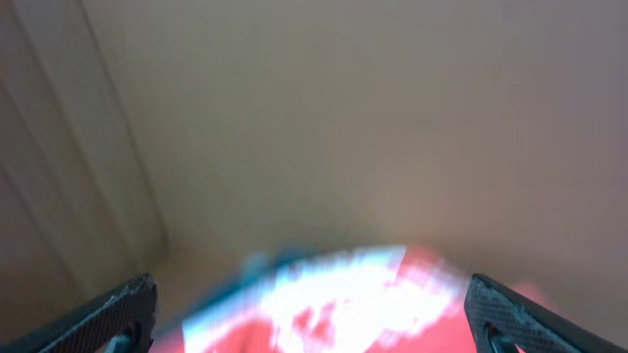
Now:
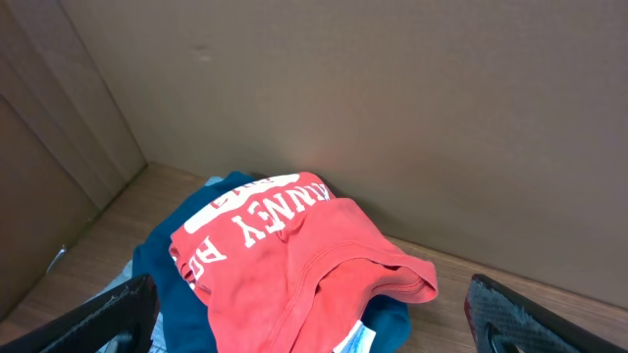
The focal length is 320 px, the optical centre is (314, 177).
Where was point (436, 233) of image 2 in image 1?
out of view
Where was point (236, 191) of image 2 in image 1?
[297, 276]
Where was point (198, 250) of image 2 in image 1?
out of view
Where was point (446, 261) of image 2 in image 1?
out of view
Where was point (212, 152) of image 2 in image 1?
[254, 213]
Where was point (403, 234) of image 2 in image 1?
out of view
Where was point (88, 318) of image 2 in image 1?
on the gripper
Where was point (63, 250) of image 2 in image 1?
out of view
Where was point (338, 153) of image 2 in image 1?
[479, 214]
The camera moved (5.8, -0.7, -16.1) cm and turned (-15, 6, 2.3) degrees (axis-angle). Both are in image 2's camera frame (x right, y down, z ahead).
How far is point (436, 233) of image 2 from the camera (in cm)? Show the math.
Same point in image 1: out of view, so can't triangulate
Depth by eye: about 43.3 cm
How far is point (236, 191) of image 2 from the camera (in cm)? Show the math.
Same point in image 1: (297, 276)
Lens distortion: small
Corrected for the turn = (297, 276) rotated by (15, -6, -2.3) degrees = (267, 191)
Parallax in x = 267 - 236 = 31 px
Pixels from centre = 267 - 314 = -47 px
Depth = (focal length * move right - pixels from centre * move ahead) / parallax = (320 * 5.8 - (-47) * (-16.1)) / 31 = (1856 - 756.7) / 31 = 1099.3 / 31 = 35.5 cm
